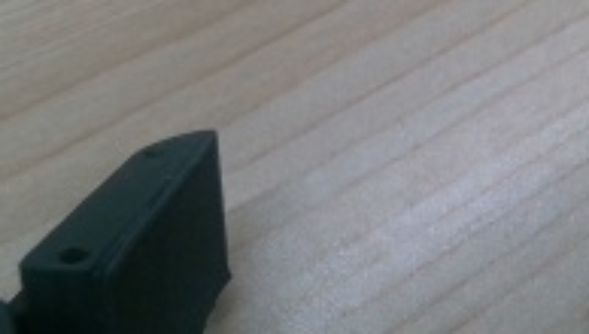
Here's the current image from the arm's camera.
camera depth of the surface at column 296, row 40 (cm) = 13.3
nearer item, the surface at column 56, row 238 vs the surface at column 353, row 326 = surface at column 56, row 238
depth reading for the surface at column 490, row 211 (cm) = 11.6
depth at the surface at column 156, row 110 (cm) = 12.9
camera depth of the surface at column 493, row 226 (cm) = 11.5
